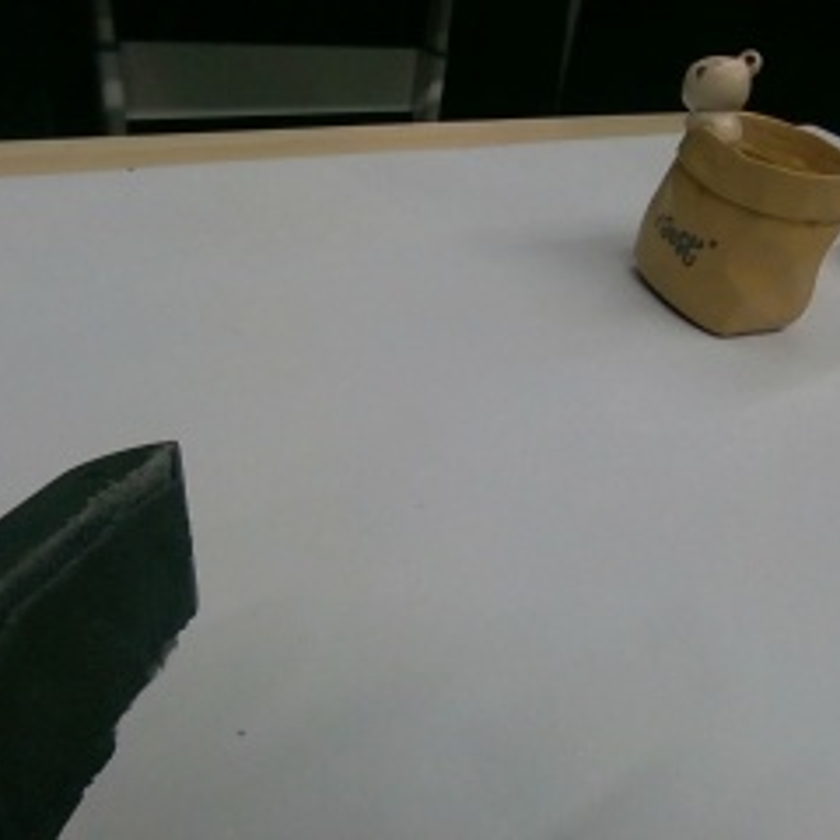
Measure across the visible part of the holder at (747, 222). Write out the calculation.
Actual span ~ 10.3 cm
Edge pixels: (691, 321), (778, 119)
Span in the image = sqrt((778 - 691)**2 + (321 - 119)**2) = 220 px
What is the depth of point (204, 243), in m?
0.32
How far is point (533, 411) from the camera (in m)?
0.27
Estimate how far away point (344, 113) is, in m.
1.79
